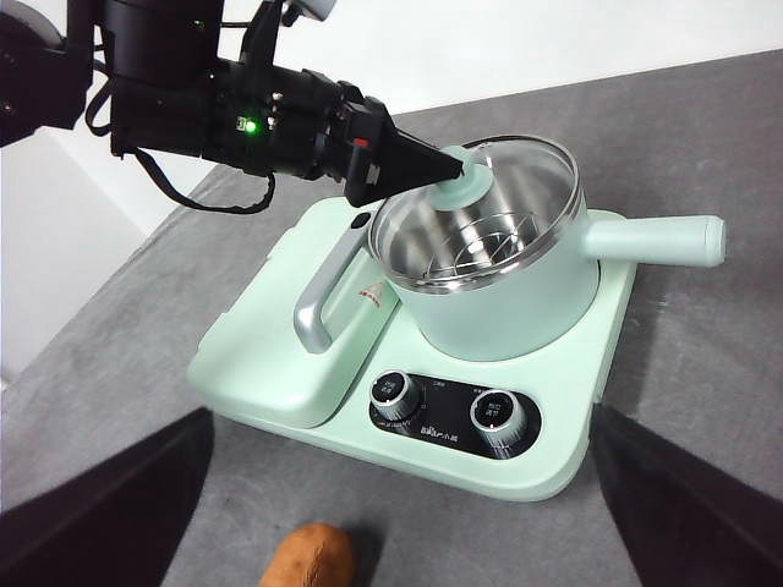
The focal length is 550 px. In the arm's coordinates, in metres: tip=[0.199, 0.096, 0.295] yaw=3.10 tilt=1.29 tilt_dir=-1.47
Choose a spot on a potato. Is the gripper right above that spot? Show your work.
Potato: pixel (313, 558)
Where the gripper would land: below the picture
Gap right in the picture ~ -0.169 m
Gap up in the picture ~ 0.097 m
Picture right, in the arm's axes = (cos(yaw), sin(yaw)) = (cos(3.10), sin(3.10)) = (-0.999, 0.042)
Picture up, in the arm's axes = (-sin(yaw), cos(yaw)) = (-0.042, -0.999)
Move = gap right * picture right + gap up * picture up = -0.169 * (-0.999, 0.042) + 0.097 * (-0.042, -0.999) = (0.165, -0.104) m
Goal = tip + move = (0.199, 0.096) + (0.165, -0.104) = (0.364, -0.008) m
Distance to move = sqrt(0.165**2 + (-0.104)**2) = 0.195 m
Lined up (within 0.02 m)? 0.195 >= 0.02, so no
